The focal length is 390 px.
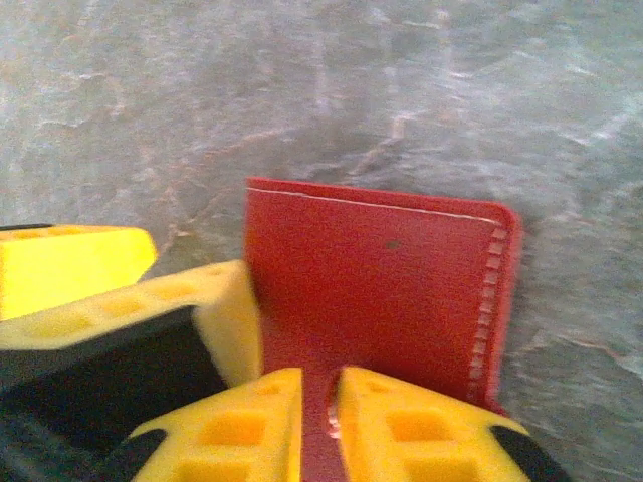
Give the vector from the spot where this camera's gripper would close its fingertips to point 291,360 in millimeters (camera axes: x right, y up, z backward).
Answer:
(-10, 2, -14)

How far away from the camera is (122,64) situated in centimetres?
17.2

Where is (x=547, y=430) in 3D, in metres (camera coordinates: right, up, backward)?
(0.048, -0.042, -0.085)

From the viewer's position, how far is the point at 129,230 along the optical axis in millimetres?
155

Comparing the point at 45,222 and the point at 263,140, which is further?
the point at 45,222

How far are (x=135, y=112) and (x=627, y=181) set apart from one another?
0.17 meters

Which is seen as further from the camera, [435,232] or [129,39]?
[129,39]

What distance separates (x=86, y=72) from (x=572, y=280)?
221 mm

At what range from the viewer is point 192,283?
0.10 m

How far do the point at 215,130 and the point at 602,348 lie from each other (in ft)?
0.42

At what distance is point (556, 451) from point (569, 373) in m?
0.02

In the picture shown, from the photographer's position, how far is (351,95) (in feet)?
0.34

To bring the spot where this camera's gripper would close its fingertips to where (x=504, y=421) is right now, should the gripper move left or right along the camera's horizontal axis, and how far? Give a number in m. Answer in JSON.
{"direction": "right", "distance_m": 0.030}

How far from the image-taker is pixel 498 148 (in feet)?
0.28

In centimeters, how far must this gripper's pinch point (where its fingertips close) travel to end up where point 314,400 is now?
1.3

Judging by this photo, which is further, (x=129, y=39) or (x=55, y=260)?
(x=129, y=39)

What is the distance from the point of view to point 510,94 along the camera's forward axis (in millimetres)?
82

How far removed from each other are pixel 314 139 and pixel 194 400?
2.92 inches

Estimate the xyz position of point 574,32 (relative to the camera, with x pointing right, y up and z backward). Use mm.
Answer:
(48, 39, -75)

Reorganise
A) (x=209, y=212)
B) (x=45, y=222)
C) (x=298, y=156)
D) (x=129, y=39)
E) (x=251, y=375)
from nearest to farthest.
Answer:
(x=251, y=375)
(x=298, y=156)
(x=209, y=212)
(x=129, y=39)
(x=45, y=222)

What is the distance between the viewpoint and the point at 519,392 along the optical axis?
0.09 m

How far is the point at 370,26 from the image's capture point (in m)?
0.10

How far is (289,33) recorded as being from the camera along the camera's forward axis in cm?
11.5

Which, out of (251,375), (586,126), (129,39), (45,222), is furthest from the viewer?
(45,222)

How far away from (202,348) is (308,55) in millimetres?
84

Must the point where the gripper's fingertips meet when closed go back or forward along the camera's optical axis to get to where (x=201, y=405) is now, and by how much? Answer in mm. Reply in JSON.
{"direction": "back", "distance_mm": 21}

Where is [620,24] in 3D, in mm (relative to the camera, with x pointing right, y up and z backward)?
(53, 39, -70)
